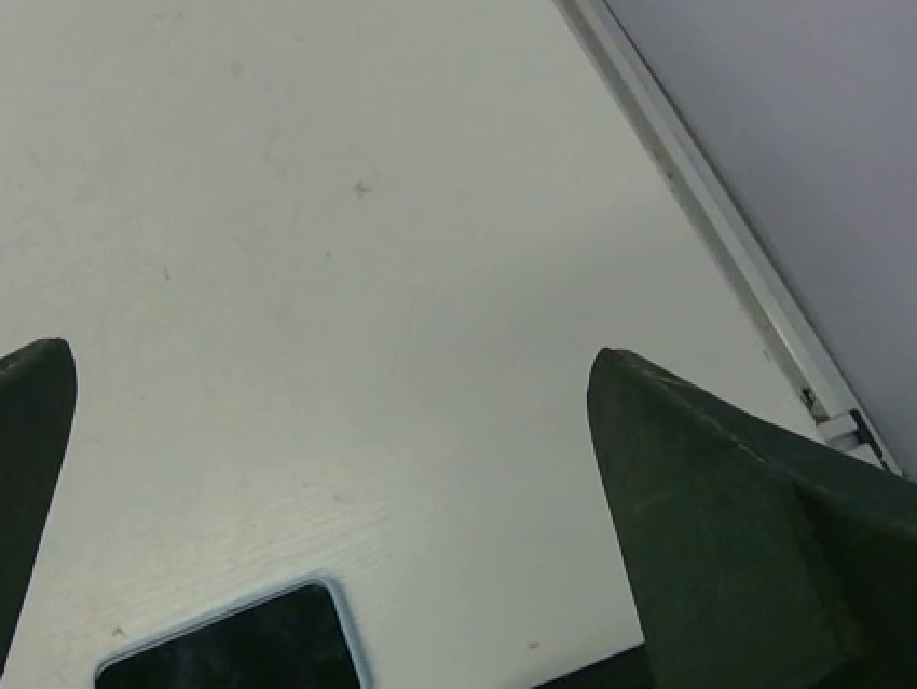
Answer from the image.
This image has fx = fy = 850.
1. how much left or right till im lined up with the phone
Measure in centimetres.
6.0 cm left, more or less.
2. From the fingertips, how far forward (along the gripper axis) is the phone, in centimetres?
3.6 cm forward.
